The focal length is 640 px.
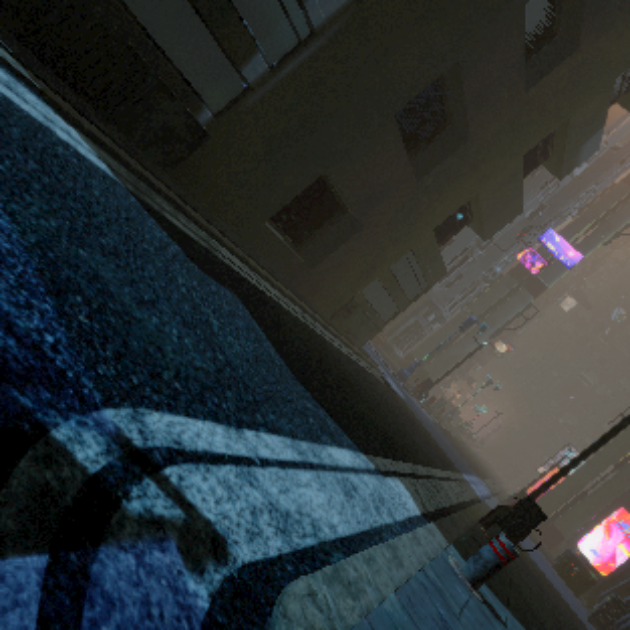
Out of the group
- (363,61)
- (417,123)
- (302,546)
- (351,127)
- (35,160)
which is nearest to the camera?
(302,546)

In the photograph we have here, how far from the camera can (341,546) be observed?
4.13 metres

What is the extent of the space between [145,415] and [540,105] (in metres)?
14.5

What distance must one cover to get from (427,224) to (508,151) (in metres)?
2.61

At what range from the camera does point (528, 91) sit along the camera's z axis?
1386 cm

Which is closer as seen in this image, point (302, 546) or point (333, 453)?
point (302, 546)

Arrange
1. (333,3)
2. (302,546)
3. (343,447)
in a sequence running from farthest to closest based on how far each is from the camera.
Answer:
(333,3) → (343,447) → (302,546)

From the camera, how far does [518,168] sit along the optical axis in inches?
674

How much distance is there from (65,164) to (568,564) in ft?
83.1

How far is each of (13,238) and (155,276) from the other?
5.77 feet

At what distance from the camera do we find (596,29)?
1351 centimetres

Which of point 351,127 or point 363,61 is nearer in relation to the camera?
point 363,61

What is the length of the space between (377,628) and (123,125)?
6.11m

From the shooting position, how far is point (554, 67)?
13.8 m

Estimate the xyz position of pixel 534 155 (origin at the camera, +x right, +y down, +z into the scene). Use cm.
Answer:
(627, -467, 1867)

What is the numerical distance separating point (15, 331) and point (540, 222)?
3396 centimetres

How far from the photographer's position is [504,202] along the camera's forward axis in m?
18.6

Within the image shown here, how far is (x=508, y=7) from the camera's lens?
35.2 feet

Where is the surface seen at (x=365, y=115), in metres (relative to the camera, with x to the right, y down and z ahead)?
(0.85, -3.43, 10.69)

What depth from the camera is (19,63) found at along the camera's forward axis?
206 inches

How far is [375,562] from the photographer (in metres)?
4.35

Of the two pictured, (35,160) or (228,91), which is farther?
(228,91)

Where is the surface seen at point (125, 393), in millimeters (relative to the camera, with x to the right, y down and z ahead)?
(-801, 315, 2730)
